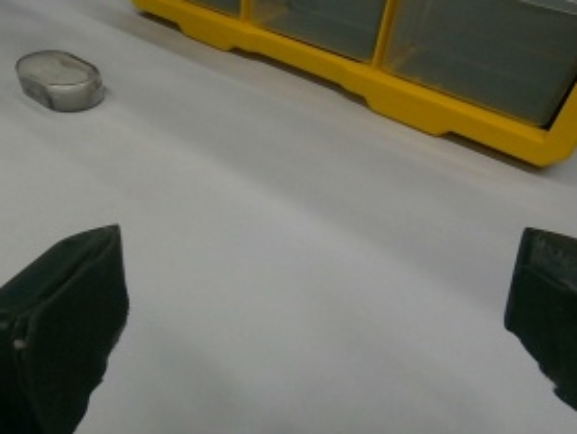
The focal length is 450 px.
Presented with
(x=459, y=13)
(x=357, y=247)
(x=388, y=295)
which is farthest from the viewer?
(x=459, y=13)

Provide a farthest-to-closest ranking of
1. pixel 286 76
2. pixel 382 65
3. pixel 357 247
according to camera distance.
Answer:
pixel 286 76 > pixel 382 65 > pixel 357 247

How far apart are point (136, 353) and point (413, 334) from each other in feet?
0.372

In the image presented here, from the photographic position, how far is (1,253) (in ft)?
0.660

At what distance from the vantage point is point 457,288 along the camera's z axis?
0.702ft

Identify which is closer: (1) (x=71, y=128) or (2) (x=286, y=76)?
(1) (x=71, y=128)

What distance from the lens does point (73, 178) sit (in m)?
0.245

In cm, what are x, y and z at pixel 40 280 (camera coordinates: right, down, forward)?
(-3.9, 1.0, 6.9)

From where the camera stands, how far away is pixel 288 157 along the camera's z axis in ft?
0.918

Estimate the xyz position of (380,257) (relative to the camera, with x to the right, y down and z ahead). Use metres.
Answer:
(0.045, 0.020, 0.224)

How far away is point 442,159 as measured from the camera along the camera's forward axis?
0.968 ft

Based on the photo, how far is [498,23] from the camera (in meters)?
0.271

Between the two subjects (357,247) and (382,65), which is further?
(382,65)

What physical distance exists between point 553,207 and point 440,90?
0.102m

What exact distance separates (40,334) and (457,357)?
16.7cm

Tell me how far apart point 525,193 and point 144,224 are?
0.221m

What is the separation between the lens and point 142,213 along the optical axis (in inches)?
9.04

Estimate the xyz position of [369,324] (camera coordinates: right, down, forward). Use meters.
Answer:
(0.034, 0.046, 0.194)

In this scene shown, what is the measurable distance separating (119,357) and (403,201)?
0.553ft

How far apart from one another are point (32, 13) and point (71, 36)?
0.070m

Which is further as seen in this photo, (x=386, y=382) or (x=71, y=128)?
(x=71, y=128)

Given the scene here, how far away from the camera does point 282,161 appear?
0.276 m

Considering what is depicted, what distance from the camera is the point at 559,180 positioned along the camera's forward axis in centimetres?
29.0
